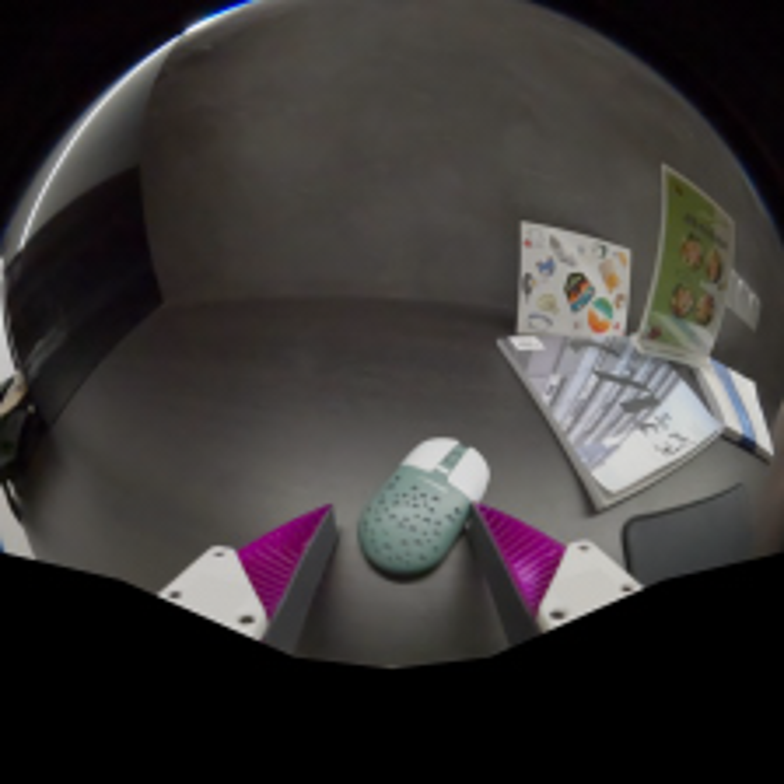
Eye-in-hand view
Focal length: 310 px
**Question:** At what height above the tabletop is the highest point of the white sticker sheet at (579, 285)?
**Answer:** 5.5 in

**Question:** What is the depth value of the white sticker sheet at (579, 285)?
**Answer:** 13.9 in

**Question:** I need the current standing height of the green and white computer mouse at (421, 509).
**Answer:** 1.8 in

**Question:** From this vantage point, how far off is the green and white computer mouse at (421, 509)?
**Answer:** 6.3 in

